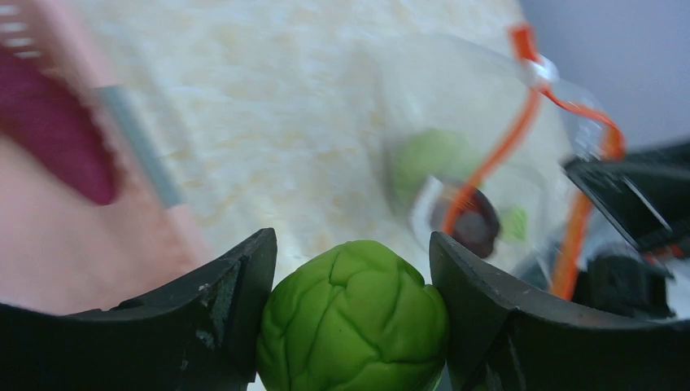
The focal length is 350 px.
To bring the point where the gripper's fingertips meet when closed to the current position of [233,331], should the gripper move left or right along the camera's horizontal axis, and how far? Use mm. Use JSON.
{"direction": "left", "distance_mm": 32}

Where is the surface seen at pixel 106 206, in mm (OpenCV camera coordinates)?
(-184, 8, 263)

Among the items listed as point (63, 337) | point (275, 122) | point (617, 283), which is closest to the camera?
point (63, 337)

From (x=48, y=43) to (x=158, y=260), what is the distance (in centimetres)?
18.0

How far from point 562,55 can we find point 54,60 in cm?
76.4

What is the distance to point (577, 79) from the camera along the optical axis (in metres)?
0.663

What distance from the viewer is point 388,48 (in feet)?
1.453

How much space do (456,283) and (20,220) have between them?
28.7 cm

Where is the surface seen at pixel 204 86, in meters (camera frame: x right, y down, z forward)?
(-0.132, -0.098, 0.315)

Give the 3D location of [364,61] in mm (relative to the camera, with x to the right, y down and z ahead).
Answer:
(16, -160, 419)

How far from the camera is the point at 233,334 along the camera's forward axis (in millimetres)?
96

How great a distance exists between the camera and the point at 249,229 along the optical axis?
319 mm

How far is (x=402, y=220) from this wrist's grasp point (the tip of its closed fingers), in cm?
27.3

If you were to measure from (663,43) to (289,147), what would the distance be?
2.054 feet

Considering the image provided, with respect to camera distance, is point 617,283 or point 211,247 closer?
point 211,247

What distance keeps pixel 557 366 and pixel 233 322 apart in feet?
0.253

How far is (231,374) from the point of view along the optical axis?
94 millimetres

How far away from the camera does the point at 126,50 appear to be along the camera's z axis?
0.938 feet

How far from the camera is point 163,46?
302 mm

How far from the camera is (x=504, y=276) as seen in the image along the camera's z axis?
0.311ft

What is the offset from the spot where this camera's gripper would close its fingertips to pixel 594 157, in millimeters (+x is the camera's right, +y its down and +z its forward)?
(165, -45, 86)

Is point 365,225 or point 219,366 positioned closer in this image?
point 219,366

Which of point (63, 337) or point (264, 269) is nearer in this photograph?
point (63, 337)

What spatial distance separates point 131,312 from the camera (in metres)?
0.064

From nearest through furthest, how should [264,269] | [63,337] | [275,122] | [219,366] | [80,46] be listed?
[63,337]
[219,366]
[264,269]
[80,46]
[275,122]

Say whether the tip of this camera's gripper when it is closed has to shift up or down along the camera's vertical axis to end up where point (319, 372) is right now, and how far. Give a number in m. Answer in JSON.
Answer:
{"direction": "down", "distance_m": 0.032}

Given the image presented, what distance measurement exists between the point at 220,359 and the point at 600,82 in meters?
0.777
